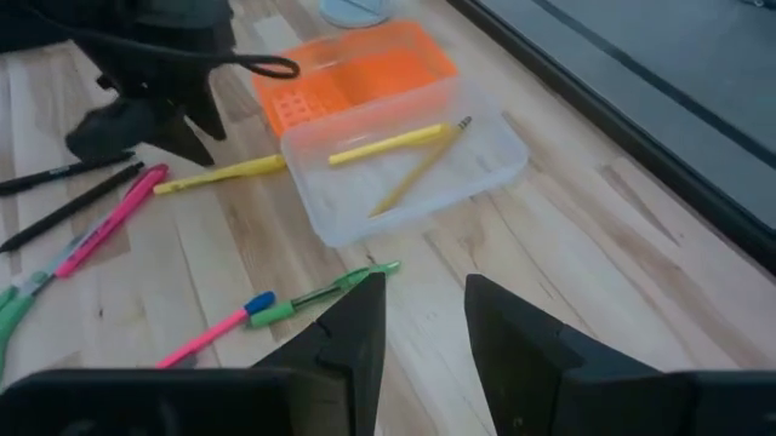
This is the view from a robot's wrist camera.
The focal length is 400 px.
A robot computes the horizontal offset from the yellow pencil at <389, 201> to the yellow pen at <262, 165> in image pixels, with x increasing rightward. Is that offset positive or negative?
negative
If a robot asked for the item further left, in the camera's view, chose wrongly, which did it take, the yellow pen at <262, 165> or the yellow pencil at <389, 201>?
the yellow pencil
